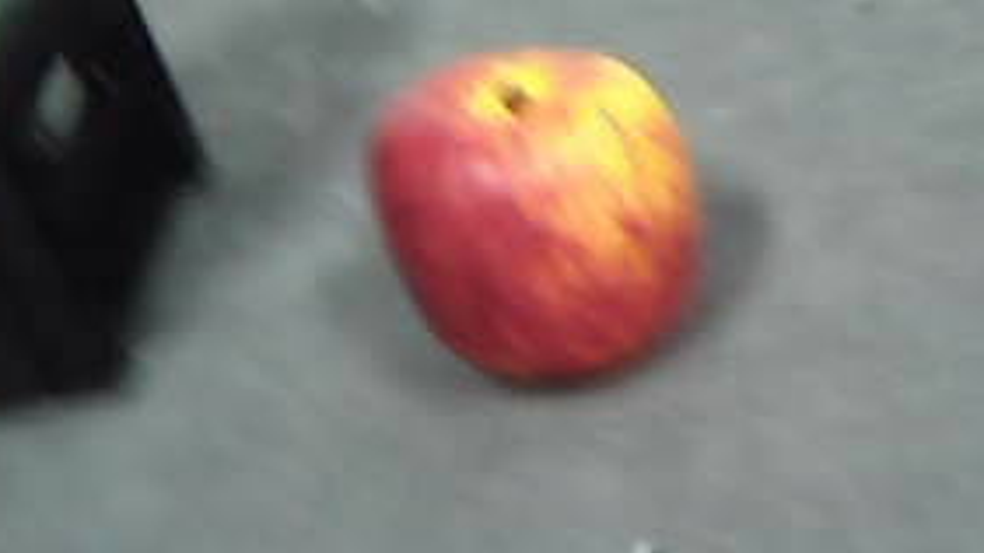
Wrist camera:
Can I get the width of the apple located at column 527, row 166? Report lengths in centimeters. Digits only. 6.8
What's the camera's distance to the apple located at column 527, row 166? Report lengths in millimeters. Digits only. 333
